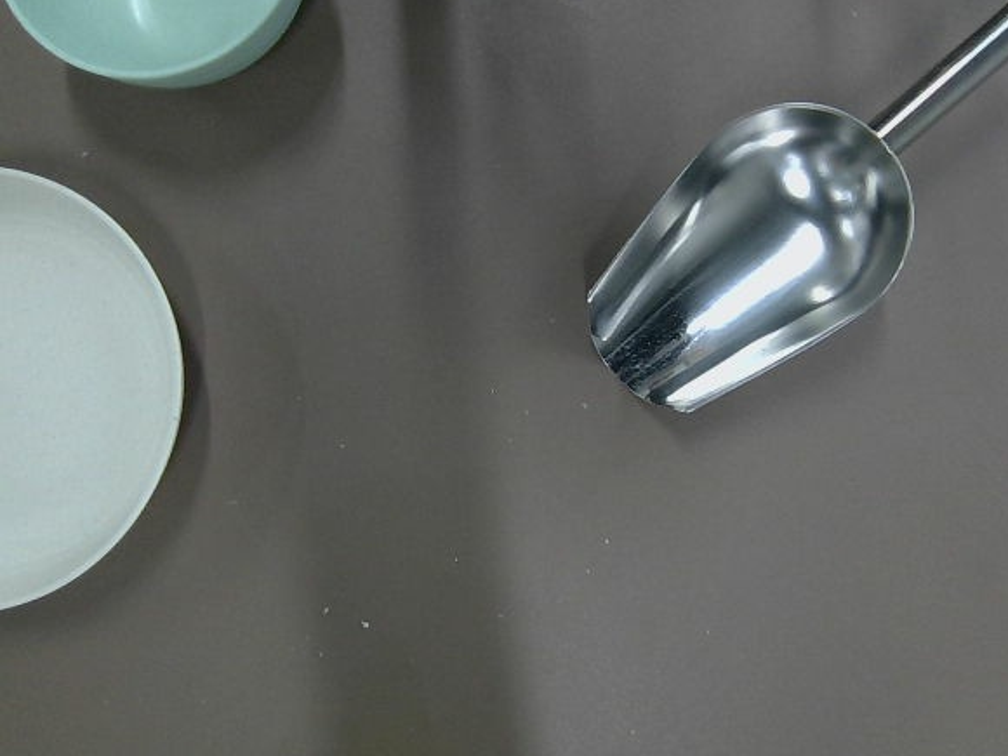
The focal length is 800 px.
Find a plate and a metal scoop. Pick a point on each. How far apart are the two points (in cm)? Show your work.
Plate: at (91, 344), depth ≈ 38.1 cm
Metal scoop: at (777, 238), depth ≈ 35.4 cm
Gap across the image ≈ 32.1 cm
Depth gap = 38.1 - 35.4 = 2.7 cm
Distance = sqrt(gap across the image^2 + depth gap^2) = sqrt(32.1^2 + 2.7^2) = 32.2 cm
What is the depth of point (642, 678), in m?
0.368
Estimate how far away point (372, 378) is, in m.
0.379
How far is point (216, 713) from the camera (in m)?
0.372
